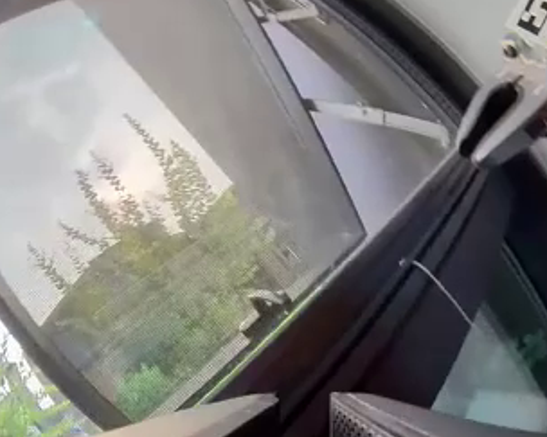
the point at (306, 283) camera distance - 570 mm
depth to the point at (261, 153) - 587 mm
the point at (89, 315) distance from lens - 379 mm
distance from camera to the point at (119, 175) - 437 mm
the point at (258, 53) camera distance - 596 mm
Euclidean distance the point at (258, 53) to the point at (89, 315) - 619 mm
